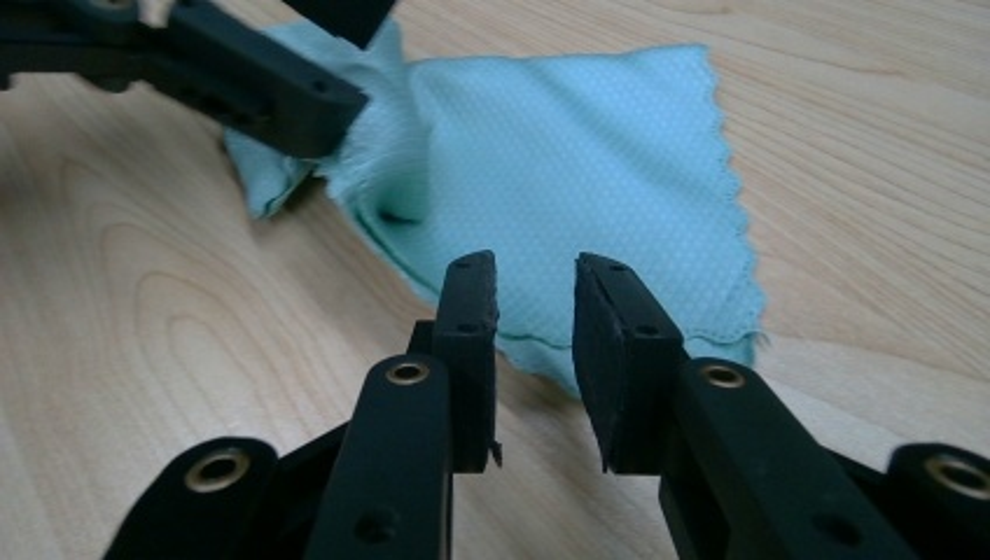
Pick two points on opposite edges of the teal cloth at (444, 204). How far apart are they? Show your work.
Physical size ≈ 15.3 cm
Edge pixels: (246, 189), (744, 227)
Size in pixels = √((744 − 246)² + (227 − 189)²) = 499 px
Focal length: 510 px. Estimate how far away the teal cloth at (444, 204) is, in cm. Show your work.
Distance = focal length × physical size ÷ size in pixels = 510 × 15.3 ÷ 499 = 15.6 cm
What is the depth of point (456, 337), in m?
0.071
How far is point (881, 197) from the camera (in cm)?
14.7
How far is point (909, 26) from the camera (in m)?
0.186
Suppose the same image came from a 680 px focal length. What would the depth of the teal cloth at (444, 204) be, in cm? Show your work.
Distance = focal length × physical size ÷ size in pixels = 680 × 15.3 ÷ 499 = 20.8 cm
